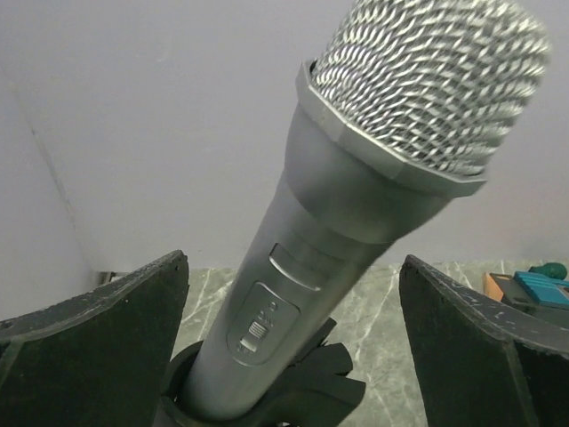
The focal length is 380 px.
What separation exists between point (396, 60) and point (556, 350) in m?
0.056

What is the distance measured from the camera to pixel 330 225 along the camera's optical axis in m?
0.090

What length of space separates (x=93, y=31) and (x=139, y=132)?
4.29 inches

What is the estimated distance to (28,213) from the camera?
0.409 metres

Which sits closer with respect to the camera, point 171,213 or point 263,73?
point 263,73

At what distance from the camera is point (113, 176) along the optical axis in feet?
1.560

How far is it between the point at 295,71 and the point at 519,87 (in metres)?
0.355

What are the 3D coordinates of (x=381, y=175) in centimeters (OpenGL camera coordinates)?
(1.9, 0.7, -7.5)

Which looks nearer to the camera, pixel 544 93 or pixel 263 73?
pixel 263 73

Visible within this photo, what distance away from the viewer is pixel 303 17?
35.9cm

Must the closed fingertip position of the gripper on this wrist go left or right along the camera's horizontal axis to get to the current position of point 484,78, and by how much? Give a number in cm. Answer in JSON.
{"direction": "right", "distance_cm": 3.1}

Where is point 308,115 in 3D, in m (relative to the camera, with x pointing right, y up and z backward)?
(0.005, 0.021, -0.083)

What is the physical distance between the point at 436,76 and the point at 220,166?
1.398 ft

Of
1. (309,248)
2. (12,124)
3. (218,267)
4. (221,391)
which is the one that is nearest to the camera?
(309,248)

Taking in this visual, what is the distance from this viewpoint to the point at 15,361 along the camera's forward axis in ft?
0.206

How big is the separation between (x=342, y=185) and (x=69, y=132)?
431mm

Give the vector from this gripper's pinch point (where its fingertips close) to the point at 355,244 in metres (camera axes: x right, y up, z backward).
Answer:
(0.014, 0.011, 0.056)

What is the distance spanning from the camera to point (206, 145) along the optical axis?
0.454 metres

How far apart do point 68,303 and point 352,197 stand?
0.074 metres

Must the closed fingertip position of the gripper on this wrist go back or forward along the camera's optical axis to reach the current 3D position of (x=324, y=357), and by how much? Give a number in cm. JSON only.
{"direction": "forward", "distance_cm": 4.7}

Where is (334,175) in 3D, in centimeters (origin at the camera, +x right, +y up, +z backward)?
(1.1, 0.8, -8.0)

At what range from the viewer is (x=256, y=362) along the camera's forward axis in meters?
0.131

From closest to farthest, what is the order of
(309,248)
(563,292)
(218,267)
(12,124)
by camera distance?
(309,248)
(563,292)
(12,124)
(218,267)

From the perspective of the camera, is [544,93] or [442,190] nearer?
[442,190]

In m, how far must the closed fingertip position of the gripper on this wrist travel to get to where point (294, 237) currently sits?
0.052

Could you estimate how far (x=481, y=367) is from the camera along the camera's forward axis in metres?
0.075

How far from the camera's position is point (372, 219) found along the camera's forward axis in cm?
8.4
